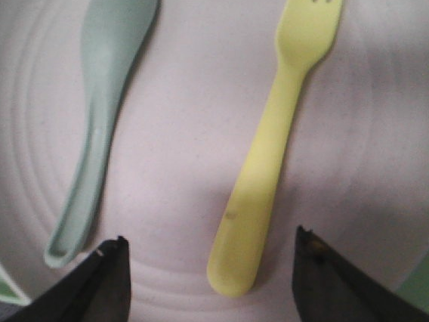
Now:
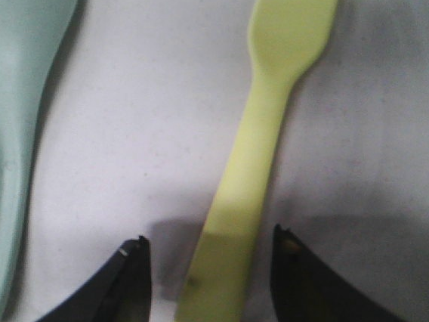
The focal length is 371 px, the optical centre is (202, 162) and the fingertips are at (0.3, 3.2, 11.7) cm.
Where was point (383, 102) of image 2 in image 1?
[371, 98]
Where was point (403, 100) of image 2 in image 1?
[386, 98]
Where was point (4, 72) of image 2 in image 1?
[101, 61]
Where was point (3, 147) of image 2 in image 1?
[94, 116]
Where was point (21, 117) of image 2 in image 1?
[109, 95]
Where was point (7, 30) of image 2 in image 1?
[107, 32]
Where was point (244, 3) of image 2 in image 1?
[273, 16]
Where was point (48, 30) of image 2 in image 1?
[134, 33]
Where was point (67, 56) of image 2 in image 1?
[144, 52]
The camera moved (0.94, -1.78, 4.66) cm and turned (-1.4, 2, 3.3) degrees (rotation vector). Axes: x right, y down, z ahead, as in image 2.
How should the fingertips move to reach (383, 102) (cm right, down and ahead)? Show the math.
In image 1: (371, 98)
Lens distortion: small
Without the rotation = (371, 98) rotated by (1.4, -2, -3.3) degrees = (352, 80)
Shift in x = 352 − 383 = -31 px
Pixels from centre = 352 − 202 = 150 px
Depth = (focal length × move right − pixels from centre × move ahead) ÷ shift = (371 × 0.94 − 150 × 4.66) ÷ (-31) = (348.74 − 699) ÷ (-31) = -350.26 ÷ (-31) = 11.3 cm
Right of the camera = (x − centre x) × depth ÷ focal length = (383 − 202) × 11.3 ÷ 371 = 5.5 cm
Down from the camera = (y − centre y) × depth ÷ focal length = (102 − 162) × 11.3 ÷ 371 = -1.8 cm
From the fingertips = (right, down, depth) − fingertips = (5.5, -1.8, 11.3) − (0.3, 3.2, 11.7) = (5.2, -5.0, -0.4) cm
Is that point where the fingertips would close? no
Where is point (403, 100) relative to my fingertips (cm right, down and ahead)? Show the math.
In image 1: (386, 98)
Lens distortion: small
Without the rotation = (386, 98) rotated by (1.4, -2, -3.3) degrees = (367, 80)
Shift in x = 367 − 403 = -36 px
Pixels from centre = 367 − 202 = 165 px
Depth = (focal length × move right − pixels from centre × move ahead) ÷ shift = (371 × 0.94 − 165 × 4.66) ÷ (-36) = (348.74 − 768.9) ÷ (-36) = -420.16 ÷ (-36) = 11.7 cm
Right of the camera = (x − centre x) × depth ÷ focal length = (403 − 202) × 11.7 ÷ 371 = 6.3 cm
Down from the camera = (y − centre y) × depth ÷ focal length = (100 − 162) × 11.7 ÷ 371 = -2.0 cm
From the fingertips = (right, down, depth) − fingertips = (6.3, -2.0, 11.7) − (0.3, 3.2, 11.7) = (6.0, -5.2, 0.0) cm
Is that point where the fingertips would close? no
